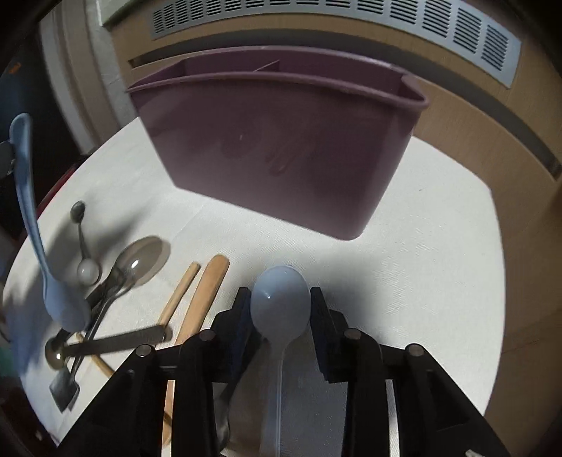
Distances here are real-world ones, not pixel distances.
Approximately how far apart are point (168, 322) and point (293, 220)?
0.110 meters

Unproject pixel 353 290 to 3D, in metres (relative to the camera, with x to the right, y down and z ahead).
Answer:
(0.047, 0.033, 0.129)

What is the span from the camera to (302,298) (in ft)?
0.356

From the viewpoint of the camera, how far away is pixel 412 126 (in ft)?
0.228

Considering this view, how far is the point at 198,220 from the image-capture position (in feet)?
0.529

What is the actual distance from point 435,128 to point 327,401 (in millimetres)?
304

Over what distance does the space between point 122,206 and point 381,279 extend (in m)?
0.238

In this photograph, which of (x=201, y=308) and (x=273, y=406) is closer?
(x=273, y=406)

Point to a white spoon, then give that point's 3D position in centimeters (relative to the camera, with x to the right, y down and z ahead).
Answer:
(281, 302), at (0.1, 3.2, 10.7)

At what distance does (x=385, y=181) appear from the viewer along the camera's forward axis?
0.099m

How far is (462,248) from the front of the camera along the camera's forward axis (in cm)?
14.1

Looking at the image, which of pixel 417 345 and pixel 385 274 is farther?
pixel 385 274

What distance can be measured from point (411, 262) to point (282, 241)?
9.7 cm

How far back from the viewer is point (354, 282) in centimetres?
13.2

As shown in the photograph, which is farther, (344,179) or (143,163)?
(143,163)

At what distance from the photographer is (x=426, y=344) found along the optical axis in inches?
4.12

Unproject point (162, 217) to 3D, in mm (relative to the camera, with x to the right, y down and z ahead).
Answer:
(-100, -18, 164)

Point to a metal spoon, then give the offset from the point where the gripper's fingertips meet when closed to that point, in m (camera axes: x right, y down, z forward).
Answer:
(135,263), offset (-0.114, -0.017, 0.011)

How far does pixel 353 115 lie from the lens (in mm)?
72
